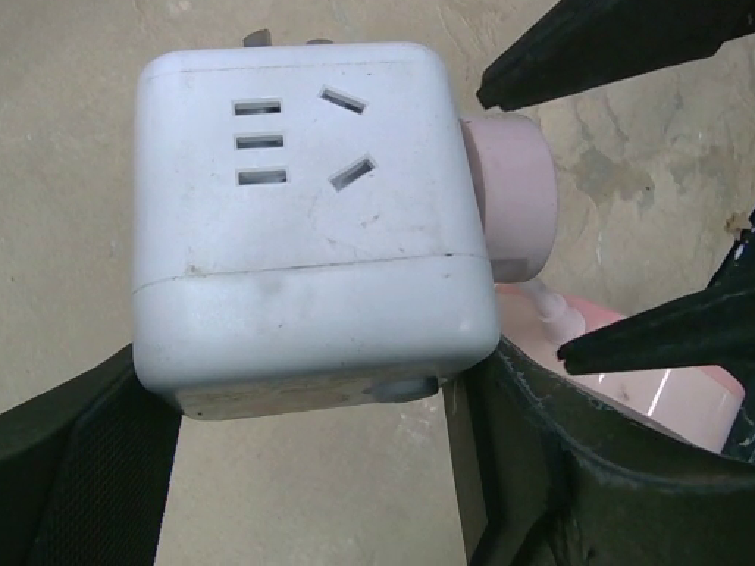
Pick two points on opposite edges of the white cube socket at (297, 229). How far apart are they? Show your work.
Physical span ~ 5.4 cm
Endpoints: (135, 238), (480, 220)
Span in pixels = sqrt((480 - 135)**2 + (238 - 220)**2) = 345 px
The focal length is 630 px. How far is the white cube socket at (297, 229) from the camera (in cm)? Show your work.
Depth = focal length * physical span / span in pixels = 630 * 5.4 / 345 = 9.9 cm
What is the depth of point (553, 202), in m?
0.12
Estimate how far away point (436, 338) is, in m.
0.09
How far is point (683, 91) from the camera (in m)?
0.35
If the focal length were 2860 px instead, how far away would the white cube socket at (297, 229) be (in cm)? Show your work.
Depth = focal length * physical span / span in pixels = 2860 * 5.4 / 345 = 44.8 cm
